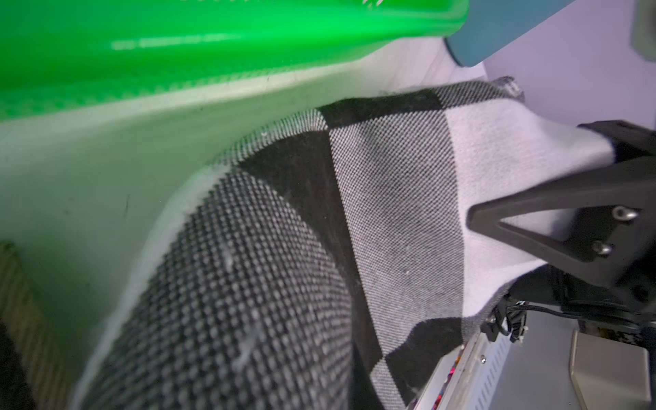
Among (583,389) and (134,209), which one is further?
(583,389)

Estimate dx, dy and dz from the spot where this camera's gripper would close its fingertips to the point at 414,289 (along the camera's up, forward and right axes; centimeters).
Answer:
(-1.0, 7.1, 6.5)

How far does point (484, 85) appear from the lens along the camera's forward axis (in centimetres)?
13.9

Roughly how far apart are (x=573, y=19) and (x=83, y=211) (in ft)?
2.31

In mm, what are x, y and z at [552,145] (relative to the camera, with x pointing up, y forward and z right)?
(32, 137, 136)

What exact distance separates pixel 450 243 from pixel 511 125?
3.02 inches

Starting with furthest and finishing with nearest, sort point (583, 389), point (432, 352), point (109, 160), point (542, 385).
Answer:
point (583, 389)
point (542, 385)
point (432, 352)
point (109, 160)

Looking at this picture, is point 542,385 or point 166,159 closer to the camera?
point 166,159

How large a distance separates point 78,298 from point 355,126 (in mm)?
160

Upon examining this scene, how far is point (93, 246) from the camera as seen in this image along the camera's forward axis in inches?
4.52

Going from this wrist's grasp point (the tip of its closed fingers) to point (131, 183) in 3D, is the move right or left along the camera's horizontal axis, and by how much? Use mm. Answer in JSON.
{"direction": "left", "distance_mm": 106}

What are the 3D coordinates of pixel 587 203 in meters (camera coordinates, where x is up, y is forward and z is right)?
(-0.001, 0.127, 0.146)

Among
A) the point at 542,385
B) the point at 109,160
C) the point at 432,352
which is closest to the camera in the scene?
the point at 109,160

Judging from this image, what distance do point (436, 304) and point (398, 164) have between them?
0.363 ft

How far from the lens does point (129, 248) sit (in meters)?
0.12

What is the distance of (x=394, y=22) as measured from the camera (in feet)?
0.43

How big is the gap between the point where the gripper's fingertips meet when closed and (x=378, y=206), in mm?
73

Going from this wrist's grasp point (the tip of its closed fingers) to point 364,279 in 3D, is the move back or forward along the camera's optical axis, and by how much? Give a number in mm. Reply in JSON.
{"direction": "forward", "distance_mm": 47}

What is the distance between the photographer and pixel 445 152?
0.445 feet

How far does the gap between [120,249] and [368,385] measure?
13.5 centimetres

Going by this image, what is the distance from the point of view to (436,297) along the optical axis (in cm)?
17.2

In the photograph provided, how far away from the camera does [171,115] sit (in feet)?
0.46

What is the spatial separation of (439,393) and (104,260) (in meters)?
0.32

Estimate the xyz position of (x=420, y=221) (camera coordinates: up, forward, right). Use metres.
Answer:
(-0.012, 0.149, 0.062)

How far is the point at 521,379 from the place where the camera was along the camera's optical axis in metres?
0.35

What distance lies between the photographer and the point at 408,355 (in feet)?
0.58
